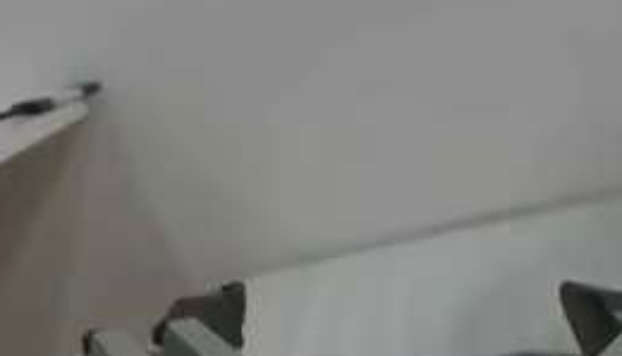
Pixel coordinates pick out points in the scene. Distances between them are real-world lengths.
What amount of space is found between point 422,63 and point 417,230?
0.545ft

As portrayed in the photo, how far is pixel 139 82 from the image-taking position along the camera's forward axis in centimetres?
78.5

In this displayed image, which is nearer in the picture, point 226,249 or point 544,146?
point 544,146

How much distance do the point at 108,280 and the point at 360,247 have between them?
0.271 m

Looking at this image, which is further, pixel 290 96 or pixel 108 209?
pixel 108 209

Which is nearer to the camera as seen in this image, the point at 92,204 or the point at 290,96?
the point at 290,96

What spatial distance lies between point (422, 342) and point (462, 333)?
0.099 ft

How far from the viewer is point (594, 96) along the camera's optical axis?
2.348 feet

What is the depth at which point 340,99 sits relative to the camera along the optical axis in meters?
0.756

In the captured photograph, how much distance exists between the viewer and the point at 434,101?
74.2 centimetres

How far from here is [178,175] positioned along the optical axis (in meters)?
0.807

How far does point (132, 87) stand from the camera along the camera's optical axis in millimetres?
787

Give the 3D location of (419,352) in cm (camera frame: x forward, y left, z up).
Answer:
(56.6, -7.8, -12.3)

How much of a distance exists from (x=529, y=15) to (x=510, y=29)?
0.021 m

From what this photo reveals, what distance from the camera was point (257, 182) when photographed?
79.6cm

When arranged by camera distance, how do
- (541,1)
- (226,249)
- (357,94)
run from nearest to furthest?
1. (541,1)
2. (357,94)
3. (226,249)

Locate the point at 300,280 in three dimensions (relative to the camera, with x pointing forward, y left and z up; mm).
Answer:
(756, 9, -96)

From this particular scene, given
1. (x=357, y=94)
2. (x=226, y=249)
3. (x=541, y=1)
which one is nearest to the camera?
(x=541, y=1)

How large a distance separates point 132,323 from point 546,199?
1.479 feet

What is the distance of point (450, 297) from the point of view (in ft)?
2.078

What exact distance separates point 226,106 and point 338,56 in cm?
12.2

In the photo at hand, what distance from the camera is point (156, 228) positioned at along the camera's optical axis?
0.828 m

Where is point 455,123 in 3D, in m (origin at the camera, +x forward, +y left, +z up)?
(0.745, -0.138, 0.053)
